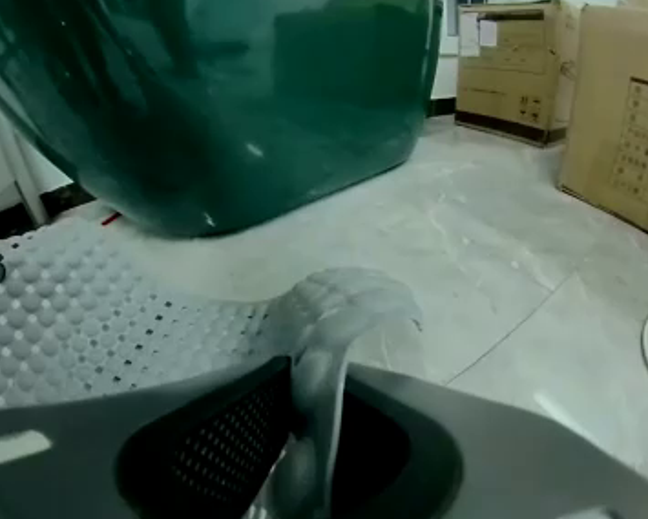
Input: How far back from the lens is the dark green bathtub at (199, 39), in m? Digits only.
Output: 0.272
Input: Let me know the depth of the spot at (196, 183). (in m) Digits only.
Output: 0.427
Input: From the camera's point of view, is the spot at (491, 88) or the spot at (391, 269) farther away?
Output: spot at (491, 88)
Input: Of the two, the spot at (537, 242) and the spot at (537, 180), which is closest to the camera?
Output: spot at (537, 242)
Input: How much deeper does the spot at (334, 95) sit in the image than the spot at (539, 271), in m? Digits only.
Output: 0.084
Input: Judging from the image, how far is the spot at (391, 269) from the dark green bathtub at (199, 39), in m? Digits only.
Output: 0.431
